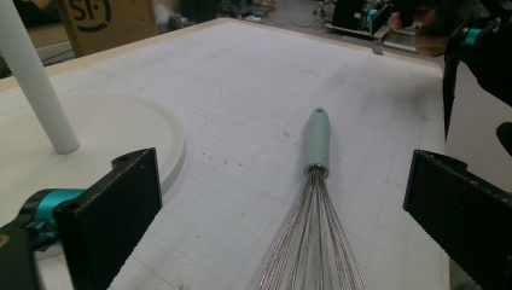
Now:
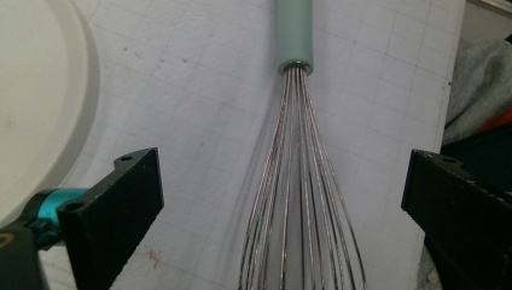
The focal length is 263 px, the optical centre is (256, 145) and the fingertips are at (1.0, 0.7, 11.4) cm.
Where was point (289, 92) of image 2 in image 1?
[310, 183]
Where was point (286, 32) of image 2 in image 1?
[311, 150]
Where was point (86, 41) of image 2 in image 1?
[183, 145]
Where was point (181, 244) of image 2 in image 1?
[208, 285]
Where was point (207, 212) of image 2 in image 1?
[235, 263]
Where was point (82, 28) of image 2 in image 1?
[183, 140]
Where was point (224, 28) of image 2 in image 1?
[269, 152]
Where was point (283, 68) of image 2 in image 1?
[307, 170]
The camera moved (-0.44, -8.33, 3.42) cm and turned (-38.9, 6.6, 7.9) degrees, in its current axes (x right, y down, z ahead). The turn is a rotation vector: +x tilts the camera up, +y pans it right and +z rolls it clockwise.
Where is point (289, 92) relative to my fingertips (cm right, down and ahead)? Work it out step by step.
In image 1: (310, 183)
Lens distortion: small
With the camera's turn undone = (310, 183) rotated by (38.9, -6.6, -7.9) degrees = (275, -17)
Parallax in y = -17 − 92 = -109 px
Pixels from centre = -17 − 145 = -162 px
Depth = (focal length × move down − pixels from centre × move ahead) / parallax = (263 × (-8.33) − (-162) × 3.42) / (-109) = (-2190.79 − (-554.04)) / (-109) = -1636.75 / (-109) = 15.0 cm
Right of the camera = (x − centre x) × depth / focal length = (289 − 256) × 15.0 / 263 = 1.9 cm
Down from the camera = (y − centre y) × depth / focal length = (92 − 145) × 15.0 / 263 = -3.0 cm
Offset = (right, down, depth) − fingertips = (1.9, -3.0, 15.0) − (1.0, 0.7, 11.4) = (0.9, -3.7, 3.6) cm
Would closing now pinch that exact spot? no
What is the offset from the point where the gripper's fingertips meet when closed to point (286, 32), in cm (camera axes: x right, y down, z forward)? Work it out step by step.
In image 1: (311, 150)
Lens distortion: small
With the camera's turn undone = (311, 150) rotated by (38.9, -6.6, -7.9) degrees = (275, -65)
Parallax in y = -65 − 32 = -97 px
Pixels from centre = -65 − 145 = -210 px
Depth = (focal length × move down − pixels from centre × move ahead) / parallax = (263 × (-8.33) − (-210) × 3.42) / (-97) = (-2190.79 − (-718.2)) / (-97) = -1472.59 / (-97) = 15.2 cm
Right of the camera = (x − centre x) × depth / focal length = (286 − 256) × 15.2 / 263 = 1.7 cm
Down from the camera = (y − centre y) × depth / focal length = (32 − 145) × 15.2 / 263 = -6.5 cm
Offset = (right, down, depth) − fingertips = (1.7, -6.5, 15.2) − (1.0, 0.7, 11.4) = (0.7, -7.2, 3.8) cm
Would closing now pinch that exact spot? no
